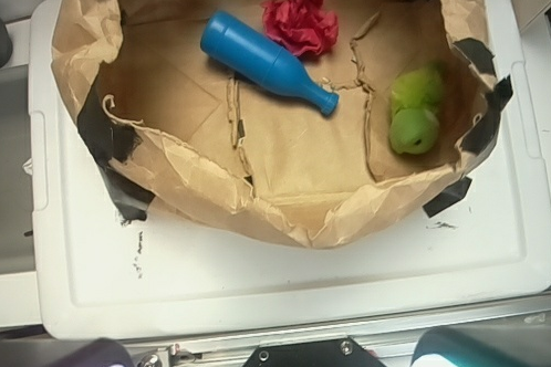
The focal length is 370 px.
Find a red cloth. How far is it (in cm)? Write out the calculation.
Pixel: (304, 17)
Edges: (271, 39), (323, 1)
Size in pixels = sqrt((323 - 271)^2 + (39 - 1)^2) = 64 px
Actual size: about 4.7 cm
Depth = focal length * actual size / size in pixels = 370 * 4.7 / 64 = 27.2 cm
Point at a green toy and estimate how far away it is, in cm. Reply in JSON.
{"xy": [414, 117], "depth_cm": 25.5}
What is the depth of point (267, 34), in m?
0.278
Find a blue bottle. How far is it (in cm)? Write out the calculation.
Pixel: (263, 62)
Edges: (205, 26), (334, 108)
Size in pixels = sqrt((334 - 205)^2 + (108 - 26)^2) = 153 px
Actual size: about 11.4 cm
Depth = focal length * actual size / size in pixels = 370 * 11.4 / 153 = 27.6 cm
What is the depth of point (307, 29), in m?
0.271
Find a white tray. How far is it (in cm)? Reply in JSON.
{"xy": [259, 283], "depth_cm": 27.9}
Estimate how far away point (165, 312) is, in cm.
28.0
